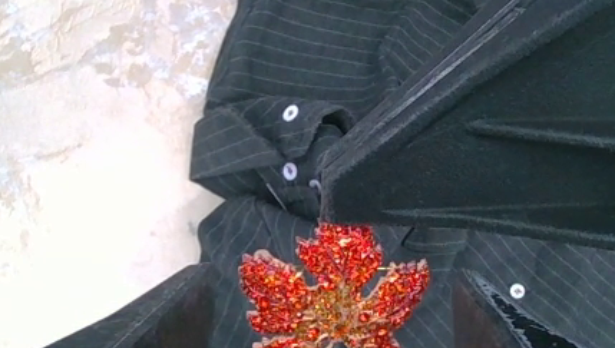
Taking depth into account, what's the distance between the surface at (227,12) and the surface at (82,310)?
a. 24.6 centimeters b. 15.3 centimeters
a. 24.6 centimeters

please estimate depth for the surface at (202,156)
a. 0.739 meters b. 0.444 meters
b. 0.444 meters

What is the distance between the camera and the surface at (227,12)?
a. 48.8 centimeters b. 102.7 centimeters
a. 48.8 centimeters

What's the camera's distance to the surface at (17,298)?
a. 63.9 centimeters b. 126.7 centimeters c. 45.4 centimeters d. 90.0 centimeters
c. 45.4 centimeters

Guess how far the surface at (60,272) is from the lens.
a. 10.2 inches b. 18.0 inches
b. 18.0 inches

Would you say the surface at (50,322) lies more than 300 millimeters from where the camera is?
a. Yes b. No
a. Yes

